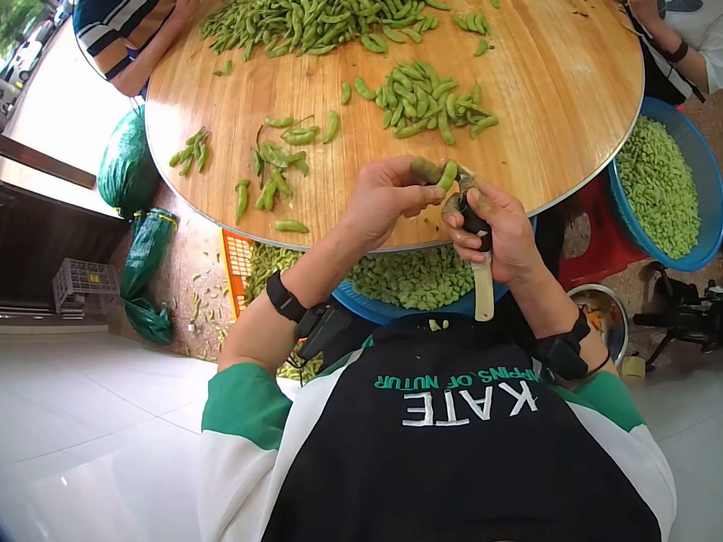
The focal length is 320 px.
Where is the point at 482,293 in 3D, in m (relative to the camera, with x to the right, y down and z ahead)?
(0.136, 0.027, 0.337)

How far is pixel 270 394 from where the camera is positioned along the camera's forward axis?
0.294 m

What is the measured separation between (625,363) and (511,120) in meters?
1.168

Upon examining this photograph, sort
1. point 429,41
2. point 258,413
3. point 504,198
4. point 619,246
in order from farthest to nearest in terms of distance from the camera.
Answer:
1. point 619,246
2. point 429,41
3. point 504,198
4. point 258,413

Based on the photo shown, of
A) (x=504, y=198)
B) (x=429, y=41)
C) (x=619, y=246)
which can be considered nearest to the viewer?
(x=504, y=198)

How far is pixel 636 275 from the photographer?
0.962m

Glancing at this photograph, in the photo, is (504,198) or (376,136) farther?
(376,136)

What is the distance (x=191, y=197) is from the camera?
1.535ft

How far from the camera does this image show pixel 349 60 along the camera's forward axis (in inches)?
16.96

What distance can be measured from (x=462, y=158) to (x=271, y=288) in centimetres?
29.5

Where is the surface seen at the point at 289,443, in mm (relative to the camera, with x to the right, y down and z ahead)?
(-55, 126, 201)

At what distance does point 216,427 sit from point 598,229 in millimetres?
853

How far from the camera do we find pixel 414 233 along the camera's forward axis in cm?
39.0

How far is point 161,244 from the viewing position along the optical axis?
4.574ft

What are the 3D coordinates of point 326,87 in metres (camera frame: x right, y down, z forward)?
(-0.062, -0.286, 0.433)

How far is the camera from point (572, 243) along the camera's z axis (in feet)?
3.375

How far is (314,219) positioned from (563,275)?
877mm

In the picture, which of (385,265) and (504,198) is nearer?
(504,198)

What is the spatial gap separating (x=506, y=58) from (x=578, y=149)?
0.190 m

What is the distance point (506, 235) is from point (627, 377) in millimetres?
1195

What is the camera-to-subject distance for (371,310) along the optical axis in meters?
0.531

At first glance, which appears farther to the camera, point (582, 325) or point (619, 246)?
point (619, 246)

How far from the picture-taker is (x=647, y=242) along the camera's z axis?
0.435 m
